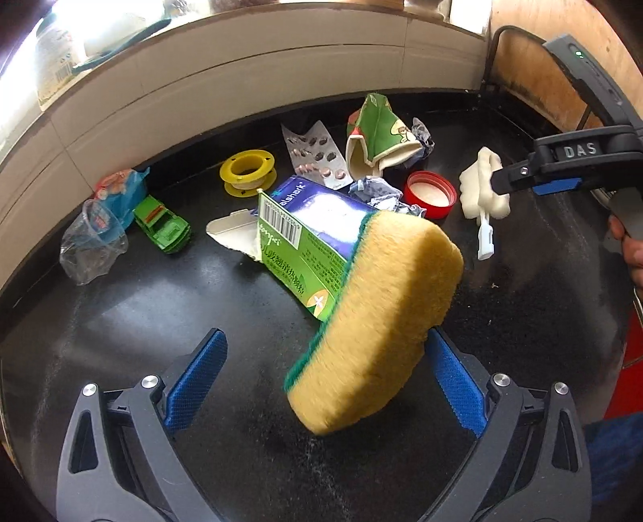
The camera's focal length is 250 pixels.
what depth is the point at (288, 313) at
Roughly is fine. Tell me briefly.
Close to 17 centimetres.
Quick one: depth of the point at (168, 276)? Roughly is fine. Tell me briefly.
Looks like 18 centimetres.
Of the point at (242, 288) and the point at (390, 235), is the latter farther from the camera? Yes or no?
no
